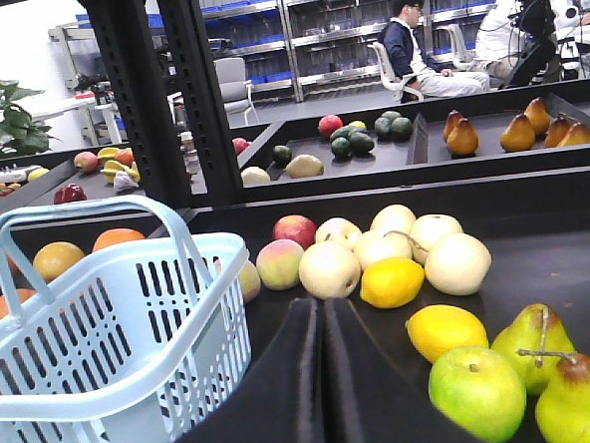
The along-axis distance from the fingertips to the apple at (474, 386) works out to 9 inches.
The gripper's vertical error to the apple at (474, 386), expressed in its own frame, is 8 inches down.
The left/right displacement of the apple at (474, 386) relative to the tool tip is 5 inches to the right.
